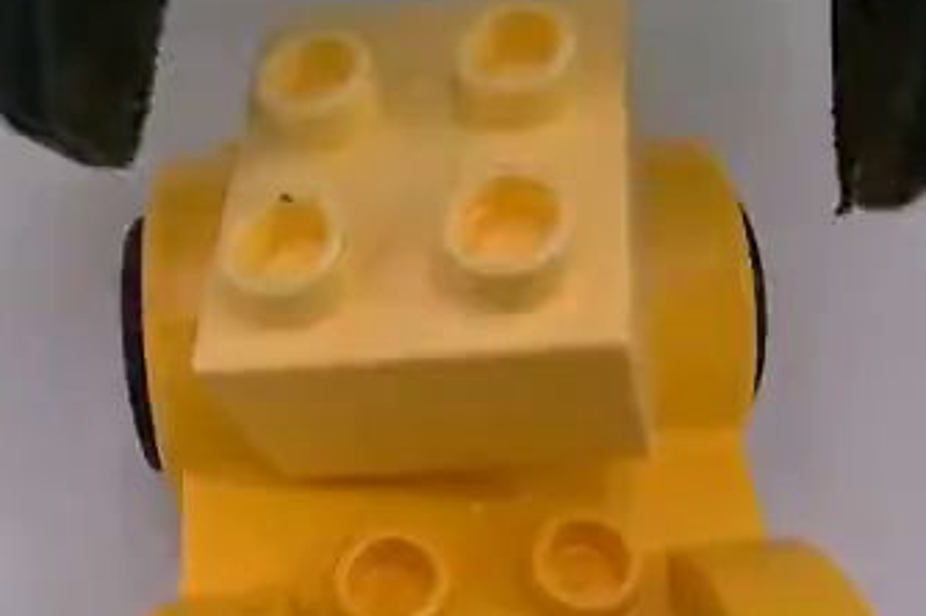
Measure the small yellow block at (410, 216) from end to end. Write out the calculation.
Physical size ≈ 3.7 cm
Opposite edges: (399, 9), (425, 469)
Size in the image = √((425 - 399)² + (469 - 9)²) = 461 px
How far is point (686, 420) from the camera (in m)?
0.10
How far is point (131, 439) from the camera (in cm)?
11.7
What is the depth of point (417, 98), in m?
0.09
